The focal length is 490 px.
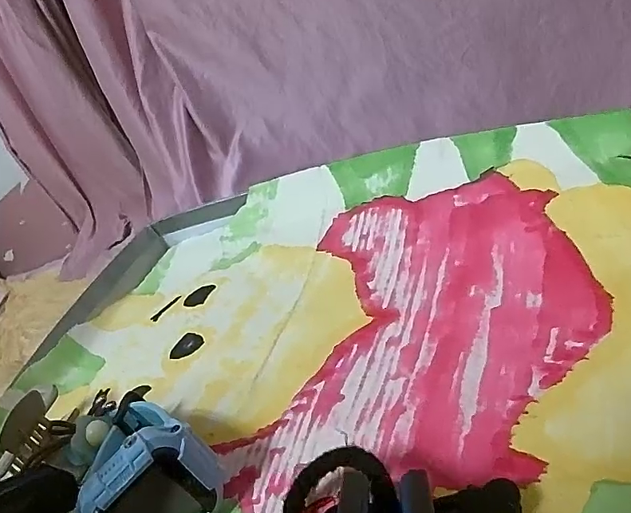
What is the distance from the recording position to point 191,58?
0.904 metres

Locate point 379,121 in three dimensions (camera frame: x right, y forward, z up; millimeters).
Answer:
(112, 891, 255)

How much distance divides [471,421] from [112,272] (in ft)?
0.938

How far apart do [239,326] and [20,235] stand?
213.6 cm

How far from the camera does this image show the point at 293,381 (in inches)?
7.99

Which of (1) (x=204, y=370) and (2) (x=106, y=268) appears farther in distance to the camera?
(2) (x=106, y=268)

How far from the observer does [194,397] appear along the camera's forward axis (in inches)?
8.72

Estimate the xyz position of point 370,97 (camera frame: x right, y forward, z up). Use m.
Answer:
(0.094, 0.877, 0.298)

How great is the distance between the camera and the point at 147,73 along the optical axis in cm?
94.5

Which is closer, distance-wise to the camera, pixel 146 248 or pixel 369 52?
pixel 146 248

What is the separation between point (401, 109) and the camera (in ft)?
2.862

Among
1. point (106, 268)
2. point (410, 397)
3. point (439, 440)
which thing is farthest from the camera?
point (106, 268)

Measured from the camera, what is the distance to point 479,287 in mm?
205

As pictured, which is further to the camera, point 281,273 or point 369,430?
point 281,273

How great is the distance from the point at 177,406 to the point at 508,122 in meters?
0.799

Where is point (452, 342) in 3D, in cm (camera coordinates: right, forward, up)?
(5.4, 18.6, -3.3)

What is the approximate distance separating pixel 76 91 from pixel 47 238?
0.862 m

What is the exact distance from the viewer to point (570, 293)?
17.9 cm

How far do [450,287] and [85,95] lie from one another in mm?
1358

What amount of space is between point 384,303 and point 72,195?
1710 mm

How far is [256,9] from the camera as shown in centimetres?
85.4

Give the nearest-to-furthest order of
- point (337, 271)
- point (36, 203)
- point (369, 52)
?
point (337, 271)
point (369, 52)
point (36, 203)

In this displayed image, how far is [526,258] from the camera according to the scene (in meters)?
0.206
